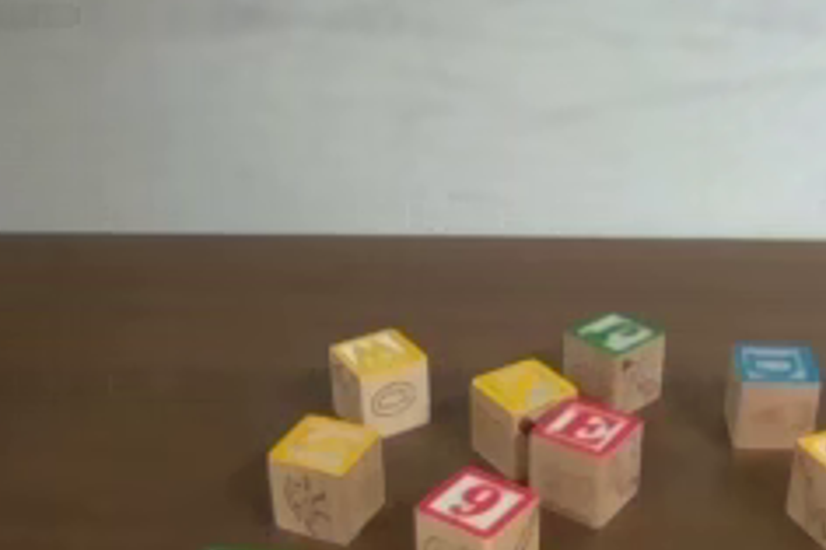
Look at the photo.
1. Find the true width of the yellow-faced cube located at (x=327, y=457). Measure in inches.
1.5 inches.
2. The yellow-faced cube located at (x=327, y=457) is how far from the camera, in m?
0.392 meters.
